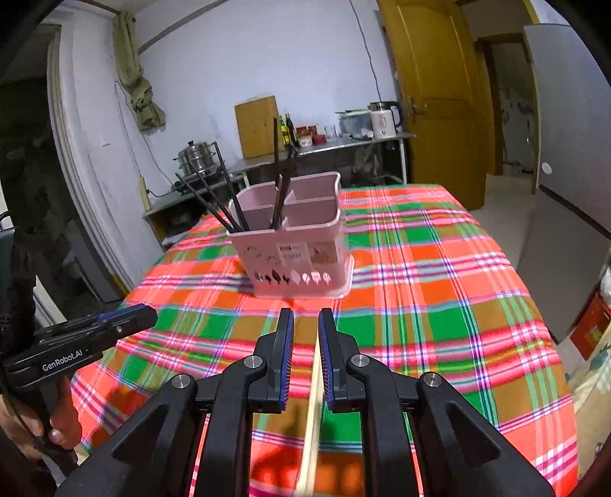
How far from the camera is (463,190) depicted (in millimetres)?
1578

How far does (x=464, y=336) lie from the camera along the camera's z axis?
20.0 cm

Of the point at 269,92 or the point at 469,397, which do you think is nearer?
the point at 469,397

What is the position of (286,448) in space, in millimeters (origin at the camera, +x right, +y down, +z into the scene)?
(-16, 171, 158)

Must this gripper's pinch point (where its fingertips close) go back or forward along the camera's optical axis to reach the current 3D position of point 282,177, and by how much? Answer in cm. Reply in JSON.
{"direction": "forward", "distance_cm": 8.5}

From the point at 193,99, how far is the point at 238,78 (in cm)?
37.6

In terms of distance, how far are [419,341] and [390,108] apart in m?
1.43

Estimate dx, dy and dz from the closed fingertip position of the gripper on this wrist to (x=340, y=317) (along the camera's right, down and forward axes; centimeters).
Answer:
(4.4, 3.8, 14.7)

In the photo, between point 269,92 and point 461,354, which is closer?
point 461,354

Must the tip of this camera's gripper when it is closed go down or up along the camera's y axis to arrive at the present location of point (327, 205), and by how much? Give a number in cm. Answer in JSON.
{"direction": "up", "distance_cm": 9.9}

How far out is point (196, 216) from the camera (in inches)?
59.42

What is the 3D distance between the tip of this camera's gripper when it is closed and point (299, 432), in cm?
13.0

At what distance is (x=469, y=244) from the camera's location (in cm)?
30.9

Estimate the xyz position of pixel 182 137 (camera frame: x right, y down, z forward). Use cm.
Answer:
(-94.4, -93.0, 148.4)

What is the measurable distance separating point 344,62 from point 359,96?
0.31 meters

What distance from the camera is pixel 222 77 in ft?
4.25

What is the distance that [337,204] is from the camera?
0.871 ft

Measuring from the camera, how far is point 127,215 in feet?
3.72

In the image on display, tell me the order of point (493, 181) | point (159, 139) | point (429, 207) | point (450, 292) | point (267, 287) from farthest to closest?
point (493, 181) → point (159, 139) → point (429, 207) → point (267, 287) → point (450, 292)

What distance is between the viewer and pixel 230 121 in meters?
1.49

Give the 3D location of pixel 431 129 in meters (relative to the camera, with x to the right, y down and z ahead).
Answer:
(0.898, -0.890, 1.300)

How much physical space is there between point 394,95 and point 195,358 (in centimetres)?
204.5

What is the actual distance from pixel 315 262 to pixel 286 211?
0.08 metres

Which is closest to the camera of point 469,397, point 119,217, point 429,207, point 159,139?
point 469,397

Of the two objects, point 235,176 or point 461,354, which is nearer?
point 461,354

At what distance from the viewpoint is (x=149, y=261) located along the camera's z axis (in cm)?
133.7

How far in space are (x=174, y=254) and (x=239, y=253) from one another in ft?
1.07
